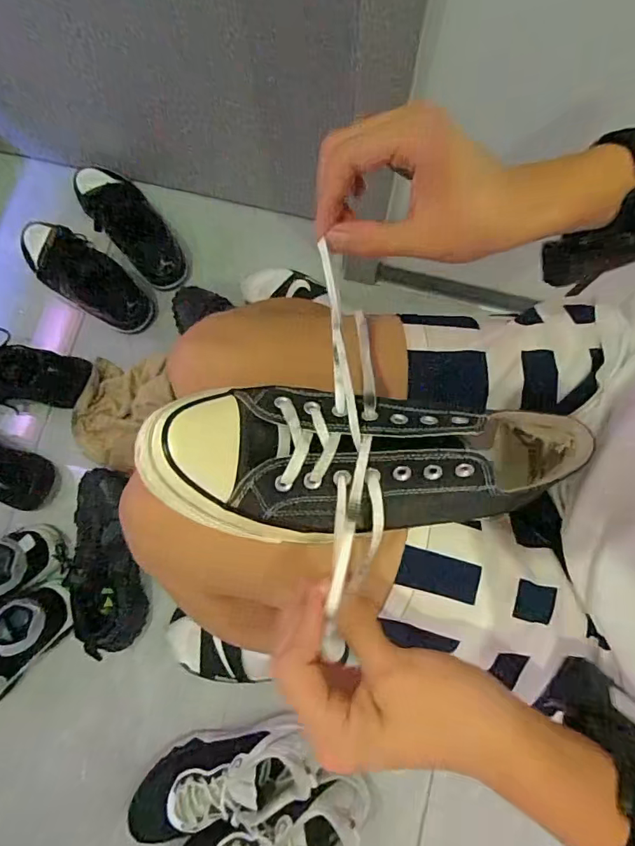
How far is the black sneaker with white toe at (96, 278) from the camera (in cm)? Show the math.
Opposite edges: (22, 230), (152, 323)
Actual span: about 28.9 cm
Apparent span = sqrt((152 - 22)^2 + (323 - 230)^2) = 160 px
Focal length: about 480 px
Depth = focal length * actual span / apparent span = 480 * 28.9 / 160 = 86.7 cm
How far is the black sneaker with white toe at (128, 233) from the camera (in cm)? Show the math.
Opposite edges: (76, 170), (186, 280)
Actual span: about 29.0 cm
Apparent span = sqrt((186 - 76)^2 + (280 - 170)^2) = 156 px
Depth = focal length * actual span / apparent span = 480 * 29.0 / 156 = 89.2 cm
